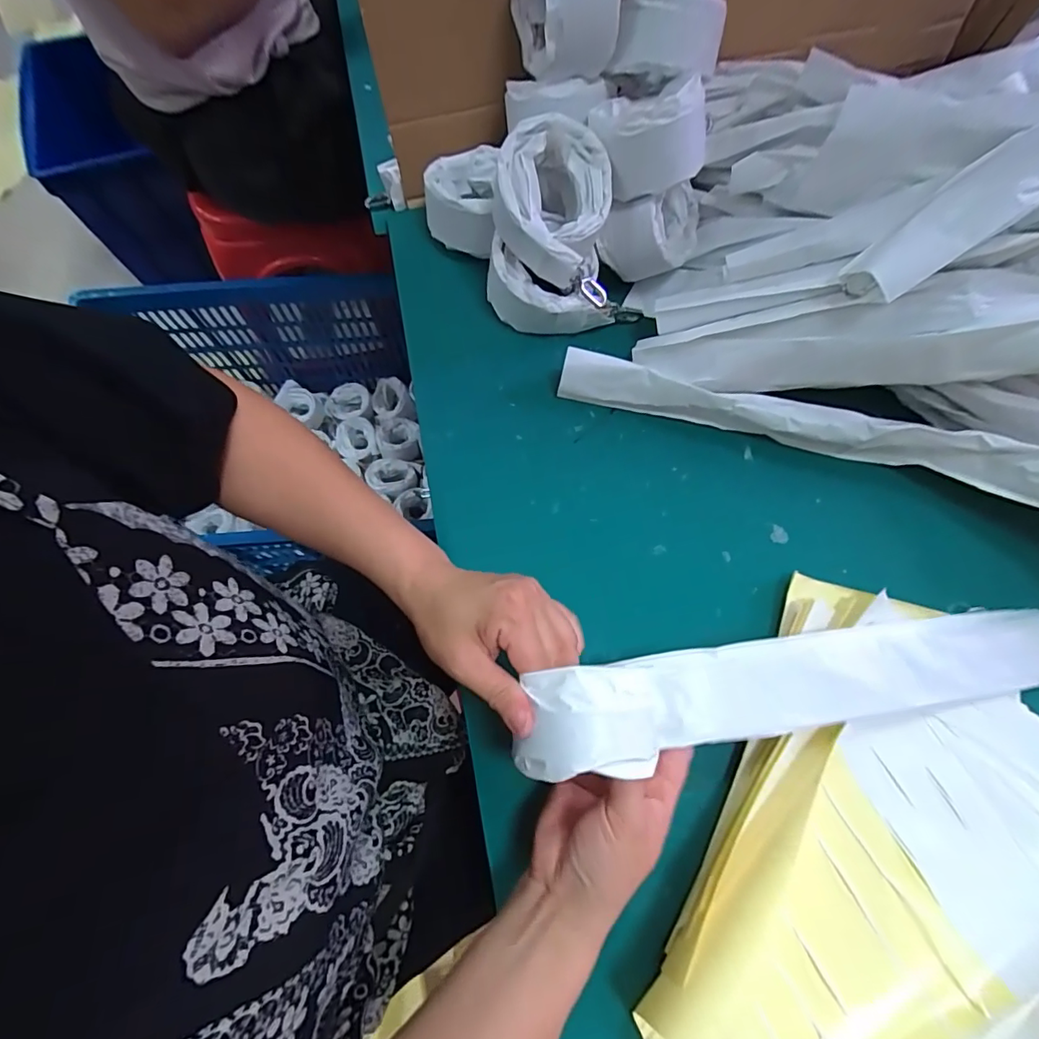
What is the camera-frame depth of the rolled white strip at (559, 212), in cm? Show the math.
Edge pixels: (558, 113), (559, 289)
Real span parallel to the image plane ≈ 14.1 cm
Apparent span = √((559 - 558)² + (289 - 113)²) = 176 px
Focal length ≈ 490 px
Depth = focal length · real span / apparent span = 490 · 14.1 / 176 = 39.3 cm
